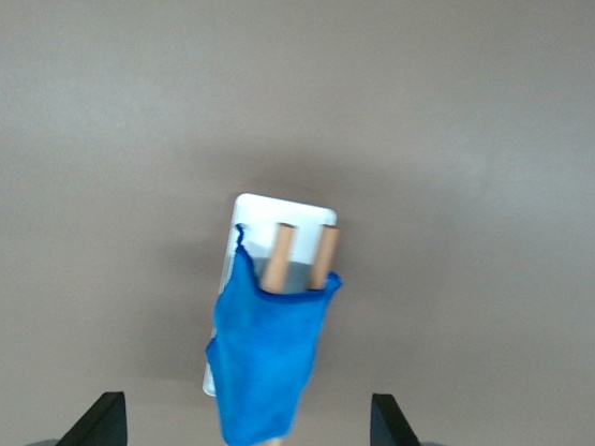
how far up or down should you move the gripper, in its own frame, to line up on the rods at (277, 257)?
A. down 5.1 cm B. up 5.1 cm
B
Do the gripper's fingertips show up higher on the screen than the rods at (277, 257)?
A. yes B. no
B
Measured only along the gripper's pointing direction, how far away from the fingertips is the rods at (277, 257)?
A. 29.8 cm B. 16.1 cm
B
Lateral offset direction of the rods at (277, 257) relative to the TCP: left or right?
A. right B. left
A
